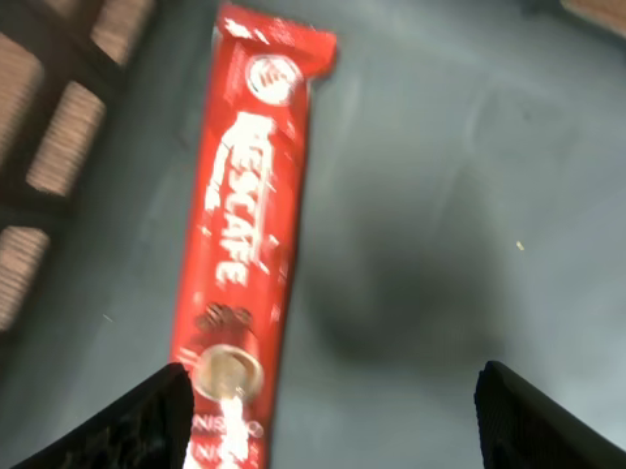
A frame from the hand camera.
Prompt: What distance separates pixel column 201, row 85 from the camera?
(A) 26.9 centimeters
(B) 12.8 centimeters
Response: (B)

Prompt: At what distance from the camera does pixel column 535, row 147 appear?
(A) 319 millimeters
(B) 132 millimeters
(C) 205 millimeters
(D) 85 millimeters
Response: (B)

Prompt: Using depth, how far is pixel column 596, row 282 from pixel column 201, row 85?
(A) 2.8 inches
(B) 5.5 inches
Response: (B)

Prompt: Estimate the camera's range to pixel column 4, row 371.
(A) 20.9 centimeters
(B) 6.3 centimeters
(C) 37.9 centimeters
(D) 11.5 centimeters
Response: (D)

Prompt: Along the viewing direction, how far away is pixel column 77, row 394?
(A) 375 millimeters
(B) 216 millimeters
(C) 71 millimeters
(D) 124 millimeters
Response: (D)

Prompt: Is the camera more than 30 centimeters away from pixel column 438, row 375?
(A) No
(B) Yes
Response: (A)

